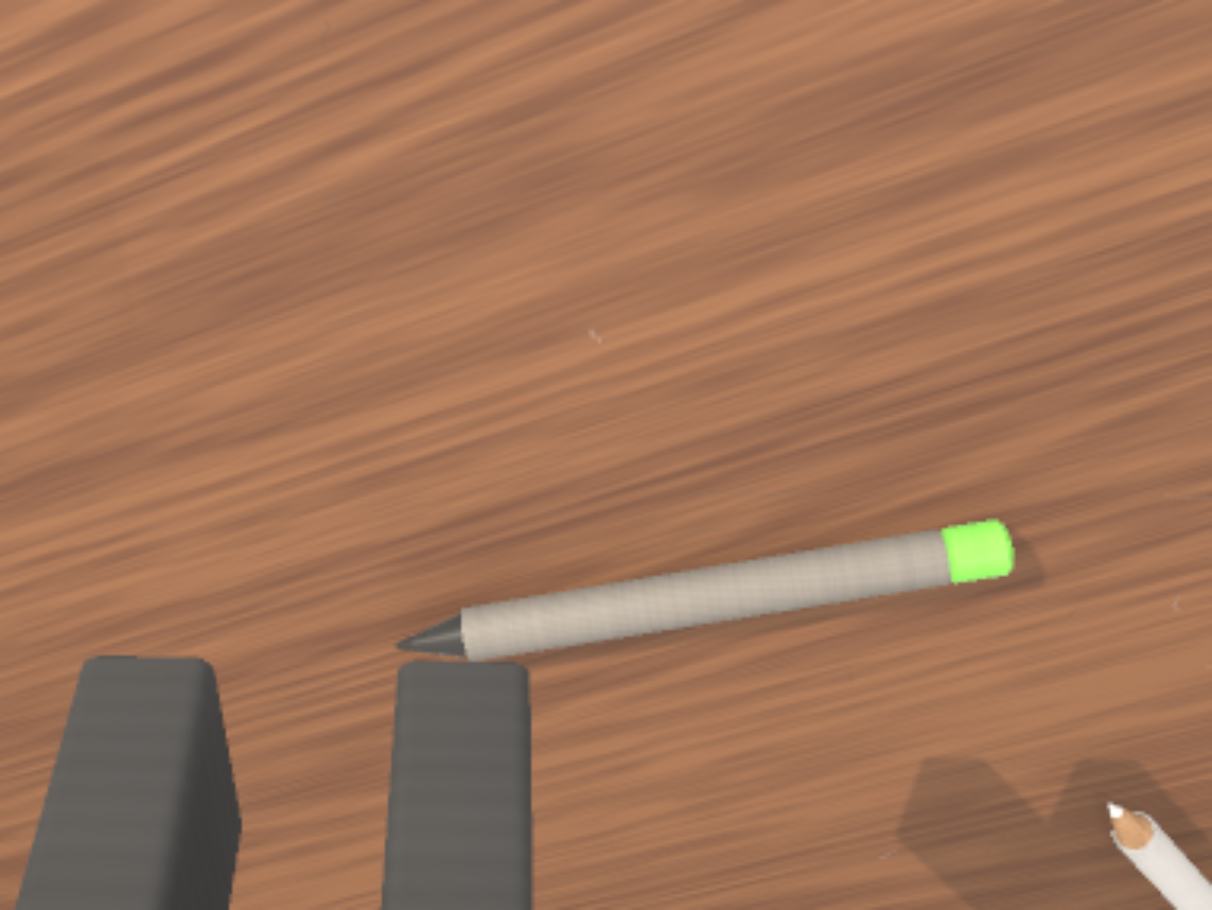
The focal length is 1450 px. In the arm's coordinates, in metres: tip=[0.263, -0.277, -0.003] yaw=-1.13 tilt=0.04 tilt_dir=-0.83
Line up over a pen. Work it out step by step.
Pen: at (723, 593)
Where the gripper would land: (359, 181)
Offset right in the picture: about 0.058 m
Offset up in the picture: about -0.076 m
Picture right, in the arm's axes = (cos(yaw), sin(yaw)) = (cos(-1.13), sin(-1.13)) = (0.427, -0.904)
Picture up, in the arm's axes = (-sin(yaw), cos(yaw)) = (0.904, 0.427)
Move = offset right * picture right + offset up * picture up = 0.058 * (0.427, -0.904) + (-0.076) * (0.904, 0.427) = (-0.044, -0.085) m
Target = tip + move = (0.263, -0.277) + (-0.044, -0.085) = (0.219, -0.362) m
Length of the move = sqrt((-0.044)^2 + (-0.085)^2) = 0.096 m
Already lined up (within 0.02 m)? 0.096 >= 0.02, so no
